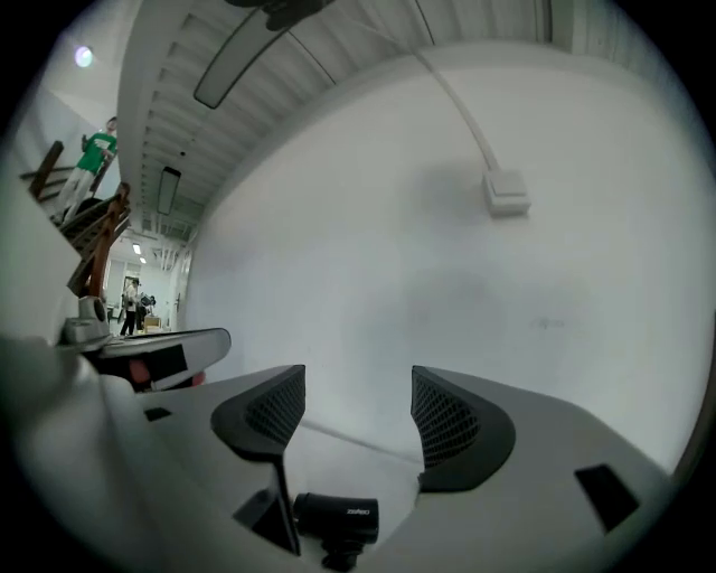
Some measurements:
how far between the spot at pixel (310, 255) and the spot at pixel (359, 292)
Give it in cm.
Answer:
22.5 centimeters
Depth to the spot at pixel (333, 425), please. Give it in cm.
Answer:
39.9 centimeters
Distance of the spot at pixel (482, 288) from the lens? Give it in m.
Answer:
0.291 meters
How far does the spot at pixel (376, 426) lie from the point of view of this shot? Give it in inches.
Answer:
13.6 inches
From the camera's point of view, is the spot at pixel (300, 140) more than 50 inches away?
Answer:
No
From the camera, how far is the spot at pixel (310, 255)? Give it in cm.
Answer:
53.6 centimeters
